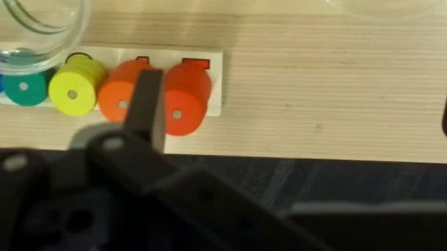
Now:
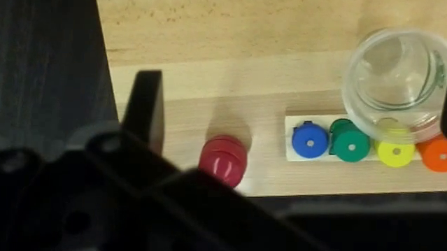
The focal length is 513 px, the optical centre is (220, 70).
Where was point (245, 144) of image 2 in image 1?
out of view
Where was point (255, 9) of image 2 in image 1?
out of view
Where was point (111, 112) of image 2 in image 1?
out of view
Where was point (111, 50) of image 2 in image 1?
out of view
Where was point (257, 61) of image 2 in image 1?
out of view
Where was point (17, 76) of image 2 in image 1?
out of view
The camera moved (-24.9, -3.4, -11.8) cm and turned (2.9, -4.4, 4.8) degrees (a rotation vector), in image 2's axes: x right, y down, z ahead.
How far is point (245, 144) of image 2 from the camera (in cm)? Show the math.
In image 1: out of view, so can't triangulate
Depth ≈ 57.0 cm
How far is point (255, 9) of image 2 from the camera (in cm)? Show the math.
In image 1: out of view, so can't triangulate
Depth ≈ 52.1 cm
